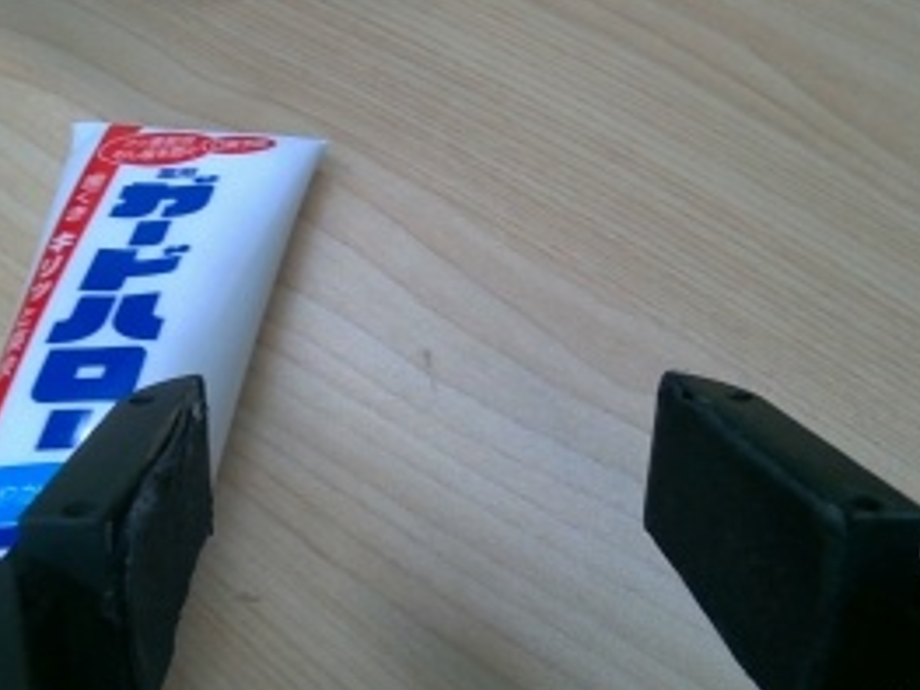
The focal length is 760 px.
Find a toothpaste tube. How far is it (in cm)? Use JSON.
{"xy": [180, 197], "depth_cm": 15.9}
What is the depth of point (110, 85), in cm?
20.2
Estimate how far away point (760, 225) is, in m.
0.183
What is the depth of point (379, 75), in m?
0.204
